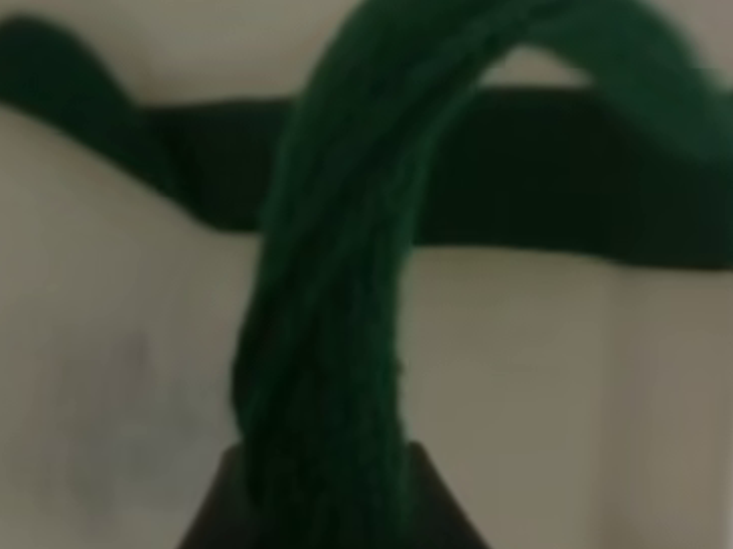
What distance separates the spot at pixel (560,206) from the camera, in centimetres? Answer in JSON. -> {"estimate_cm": 36}
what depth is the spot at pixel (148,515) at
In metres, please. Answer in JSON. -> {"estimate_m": 0.37}
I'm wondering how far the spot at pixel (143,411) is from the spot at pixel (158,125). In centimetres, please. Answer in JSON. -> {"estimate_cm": 9}
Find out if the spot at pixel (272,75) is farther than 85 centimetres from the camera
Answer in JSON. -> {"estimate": false}
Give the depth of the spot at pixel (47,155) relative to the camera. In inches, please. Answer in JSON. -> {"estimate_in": 15}
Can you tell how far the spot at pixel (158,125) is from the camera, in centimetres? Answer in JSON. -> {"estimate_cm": 37}
